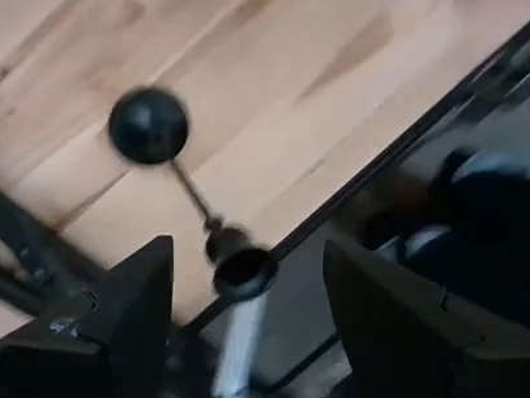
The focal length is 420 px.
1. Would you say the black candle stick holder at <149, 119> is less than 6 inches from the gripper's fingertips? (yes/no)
No
